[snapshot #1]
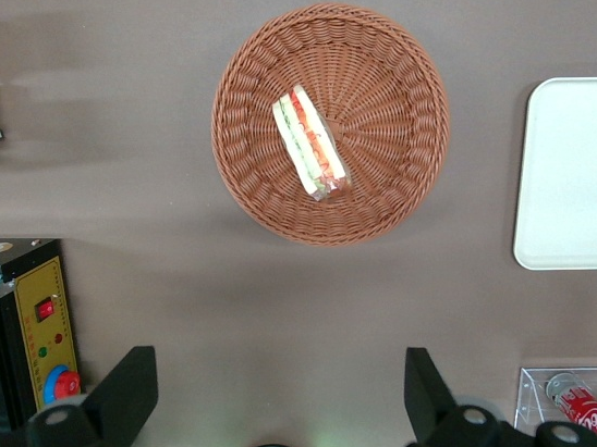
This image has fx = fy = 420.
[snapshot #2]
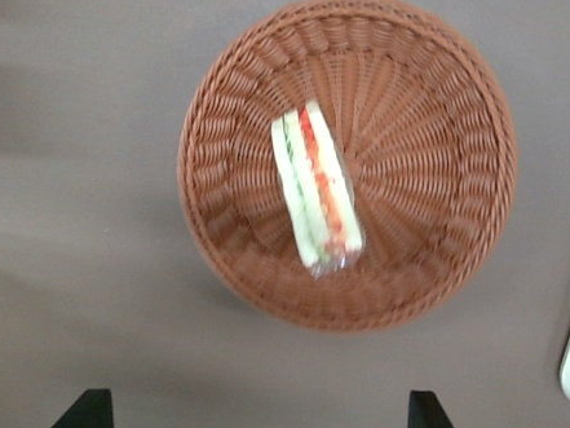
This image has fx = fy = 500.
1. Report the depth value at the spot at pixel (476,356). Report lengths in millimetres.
519mm
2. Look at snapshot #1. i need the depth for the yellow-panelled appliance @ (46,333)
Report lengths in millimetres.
597mm
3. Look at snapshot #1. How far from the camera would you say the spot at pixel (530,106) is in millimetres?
543mm
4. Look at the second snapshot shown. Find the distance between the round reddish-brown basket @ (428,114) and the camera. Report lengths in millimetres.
463mm
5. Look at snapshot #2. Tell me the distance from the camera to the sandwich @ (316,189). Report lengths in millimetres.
400mm
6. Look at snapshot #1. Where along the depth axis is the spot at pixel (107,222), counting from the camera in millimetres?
625mm
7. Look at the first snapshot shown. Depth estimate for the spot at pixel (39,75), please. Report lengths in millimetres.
579mm
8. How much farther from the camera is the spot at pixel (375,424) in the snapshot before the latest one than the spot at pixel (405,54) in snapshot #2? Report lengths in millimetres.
241mm
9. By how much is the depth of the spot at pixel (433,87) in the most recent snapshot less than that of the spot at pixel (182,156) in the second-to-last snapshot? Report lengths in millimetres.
139mm
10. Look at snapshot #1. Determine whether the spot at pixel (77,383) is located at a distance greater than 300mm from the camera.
yes
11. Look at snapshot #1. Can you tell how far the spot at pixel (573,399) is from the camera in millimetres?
606mm
